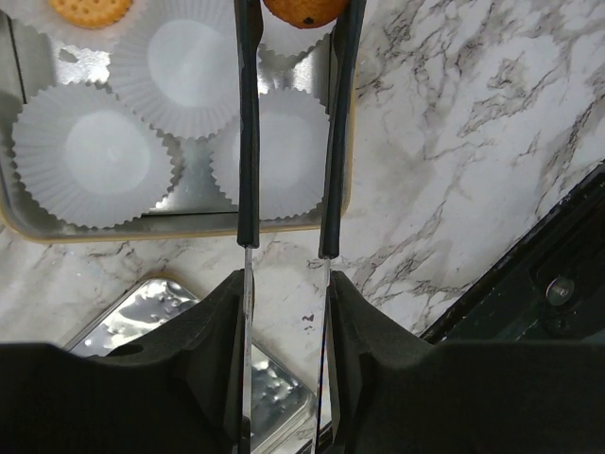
Input: Along the tool's pointing axis, how far past the tip is the orange cookie seen at (x=93, y=14), in cm?
Output: 13.2
Input: How far in front of the end effector tip, along its axis, is the tray seen at (x=36, y=61), in cm?
Output: 12.8
Input: How far to the left or right of where the gripper is pointing is the tray seen at (x=36, y=61), in cm?
Output: left: 14.7
